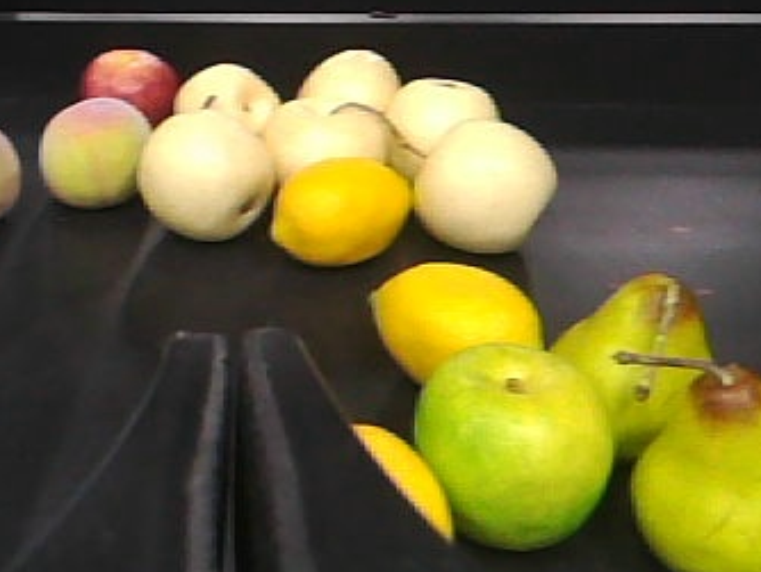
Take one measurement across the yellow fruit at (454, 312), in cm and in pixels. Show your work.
Actual size ≈ 7.3 cm
Opposite edges: (381, 334), (523, 293)
Apparent size = √((523 - 381)² + (334 - 293)²) = 148 px
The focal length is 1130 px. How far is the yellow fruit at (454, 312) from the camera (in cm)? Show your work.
Distance = focal length × actual size / apparent size = 1130 × 7.3 / 148 = 55.7 cm
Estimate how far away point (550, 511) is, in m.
0.43
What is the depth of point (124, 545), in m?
0.08
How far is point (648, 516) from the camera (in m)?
0.44
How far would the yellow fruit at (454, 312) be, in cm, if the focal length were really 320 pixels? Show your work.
Distance = focal length × actual size / apparent size = 320 × 7.3 / 148 = 15.8 cm
